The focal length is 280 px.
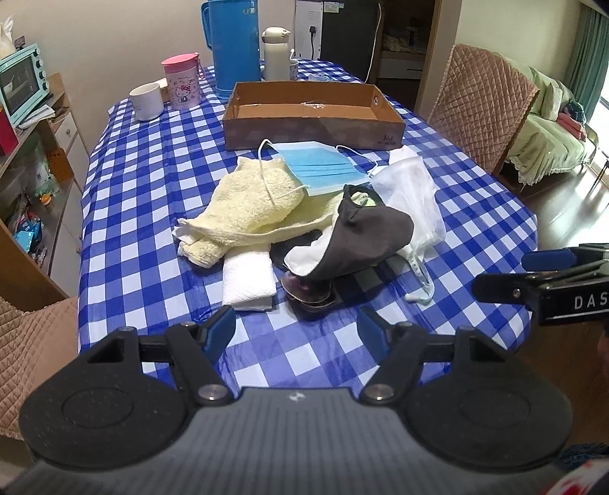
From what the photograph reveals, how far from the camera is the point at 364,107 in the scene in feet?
2.127

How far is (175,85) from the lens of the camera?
59.2 cm

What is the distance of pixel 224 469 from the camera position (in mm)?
37

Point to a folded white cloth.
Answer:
[247, 281]

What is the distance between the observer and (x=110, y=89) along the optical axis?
1.037 meters

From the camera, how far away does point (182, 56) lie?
58.2 cm

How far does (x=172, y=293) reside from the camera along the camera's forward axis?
0.314m

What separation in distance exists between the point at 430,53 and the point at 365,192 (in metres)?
2.247

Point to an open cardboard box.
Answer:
(311, 114)

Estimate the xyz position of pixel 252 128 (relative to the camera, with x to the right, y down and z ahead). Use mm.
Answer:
(-77, -199, 470)

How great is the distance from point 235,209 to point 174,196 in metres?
0.156

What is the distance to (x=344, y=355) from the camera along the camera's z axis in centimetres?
27.4

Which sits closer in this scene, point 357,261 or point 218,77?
point 357,261

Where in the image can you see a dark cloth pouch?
(365,236)

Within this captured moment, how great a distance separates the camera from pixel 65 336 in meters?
0.557

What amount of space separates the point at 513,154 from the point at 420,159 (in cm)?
181.5

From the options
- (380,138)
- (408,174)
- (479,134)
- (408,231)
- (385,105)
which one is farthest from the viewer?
(479,134)

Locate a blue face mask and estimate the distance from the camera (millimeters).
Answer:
(323, 168), 399 millimeters

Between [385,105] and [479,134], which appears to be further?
[479,134]

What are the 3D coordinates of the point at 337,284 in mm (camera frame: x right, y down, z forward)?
(48, 50, 329)

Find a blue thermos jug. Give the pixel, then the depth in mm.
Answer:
(232, 42), 559 mm

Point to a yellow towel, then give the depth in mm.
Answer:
(251, 202), 335 mm

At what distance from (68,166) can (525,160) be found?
264.2 cm
